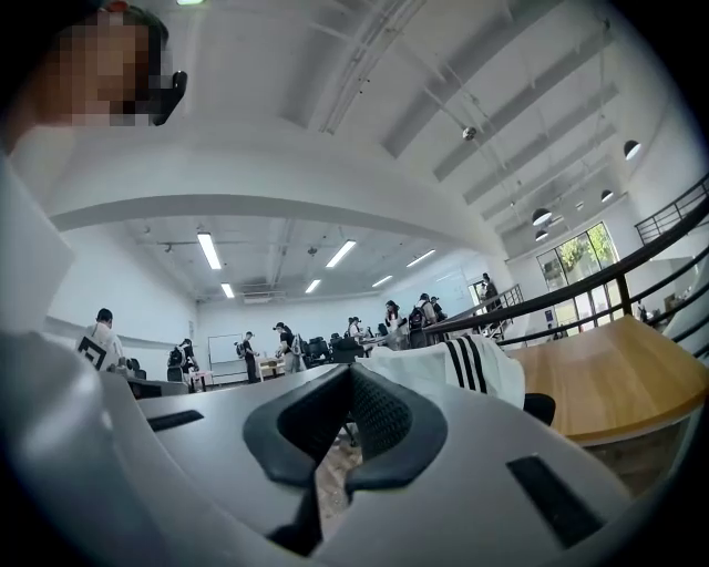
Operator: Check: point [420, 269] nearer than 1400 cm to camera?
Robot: Yes.
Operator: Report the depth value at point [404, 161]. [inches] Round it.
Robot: 106 in.
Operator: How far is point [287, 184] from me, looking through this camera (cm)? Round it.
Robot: 119 cm.
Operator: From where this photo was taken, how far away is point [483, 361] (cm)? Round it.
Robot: 23 cm.
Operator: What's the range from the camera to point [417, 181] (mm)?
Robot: 2593 mm.
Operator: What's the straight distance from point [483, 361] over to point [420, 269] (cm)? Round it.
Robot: 638 cm.
